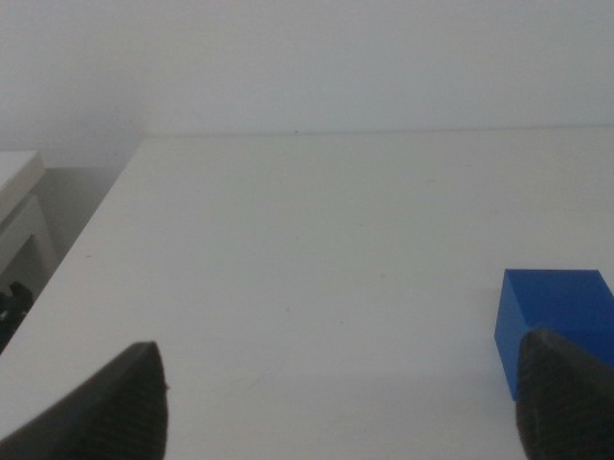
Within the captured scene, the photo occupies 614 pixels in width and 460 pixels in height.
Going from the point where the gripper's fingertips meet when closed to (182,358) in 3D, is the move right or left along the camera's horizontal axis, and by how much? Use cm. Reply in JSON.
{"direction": "left", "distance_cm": 8.3}

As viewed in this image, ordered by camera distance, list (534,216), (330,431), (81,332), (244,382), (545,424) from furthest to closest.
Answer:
1. (534,216)
2. (81,332)
3. (244,382)
4. (330,431)
5. (545,424)

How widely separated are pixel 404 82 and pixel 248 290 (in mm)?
304

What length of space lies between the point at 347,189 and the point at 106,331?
0.24m

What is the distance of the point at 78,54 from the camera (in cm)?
59.7

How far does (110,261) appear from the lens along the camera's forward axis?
448mm

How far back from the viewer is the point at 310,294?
0.40 m

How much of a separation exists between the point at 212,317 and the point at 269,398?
0.269 feet

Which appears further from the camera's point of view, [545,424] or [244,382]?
[244,382]

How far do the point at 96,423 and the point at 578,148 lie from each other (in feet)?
1.89

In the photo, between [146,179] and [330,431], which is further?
[146,179]

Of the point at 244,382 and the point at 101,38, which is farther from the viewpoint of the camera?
the point at 101,38

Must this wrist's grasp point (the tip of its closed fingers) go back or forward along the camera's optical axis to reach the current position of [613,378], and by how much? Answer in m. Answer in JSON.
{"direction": "back", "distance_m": 0.028}

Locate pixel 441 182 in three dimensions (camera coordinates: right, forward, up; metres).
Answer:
(0.123, 0.526, 0.044)

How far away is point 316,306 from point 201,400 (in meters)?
0.10

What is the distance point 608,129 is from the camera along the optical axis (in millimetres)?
603

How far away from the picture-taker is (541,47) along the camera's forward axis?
1.866ft

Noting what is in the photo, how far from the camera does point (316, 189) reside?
52.7cm

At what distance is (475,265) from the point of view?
16.37 inches

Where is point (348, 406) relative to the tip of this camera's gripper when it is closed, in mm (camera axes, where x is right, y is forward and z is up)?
(14, 195, -65)

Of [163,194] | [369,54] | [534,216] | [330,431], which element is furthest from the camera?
[369,54]

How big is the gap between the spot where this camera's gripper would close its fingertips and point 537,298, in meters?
0.21

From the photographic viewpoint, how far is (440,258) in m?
0.43

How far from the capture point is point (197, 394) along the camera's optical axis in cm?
32.9

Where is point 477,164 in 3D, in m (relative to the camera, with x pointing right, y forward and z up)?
(0.165, 0.554, 0.064)

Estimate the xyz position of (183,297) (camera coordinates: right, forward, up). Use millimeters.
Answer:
(-85, 405, -47)

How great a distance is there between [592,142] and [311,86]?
291 mm
